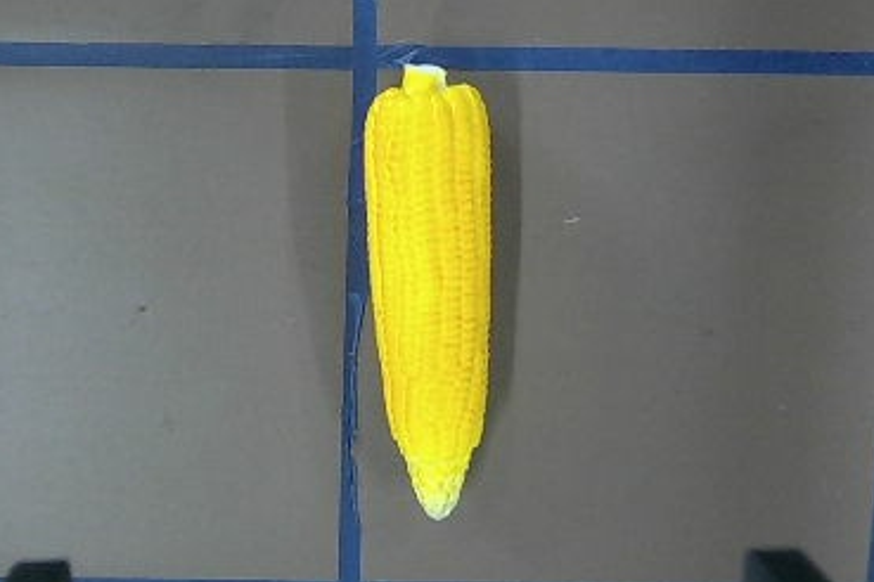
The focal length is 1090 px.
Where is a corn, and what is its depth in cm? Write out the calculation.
Location: (427, 128)
Opposite edges: (427, 67), (427, 512)
Span in the image = 512 - 67 = 445 px
Physical span ≈ 18.5 cm
Depth = focal length · physical span / span in the image = 1090 · 18.5 / 445 = 45.3 cm
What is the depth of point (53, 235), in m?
0.469
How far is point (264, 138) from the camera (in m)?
0.464
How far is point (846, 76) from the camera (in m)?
0.461
